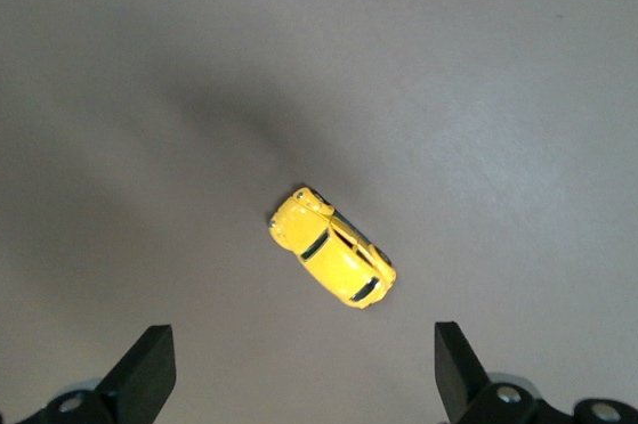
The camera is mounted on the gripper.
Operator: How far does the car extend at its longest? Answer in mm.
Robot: About 101 millimetres
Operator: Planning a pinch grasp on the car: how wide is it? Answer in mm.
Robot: About 47 millimetres
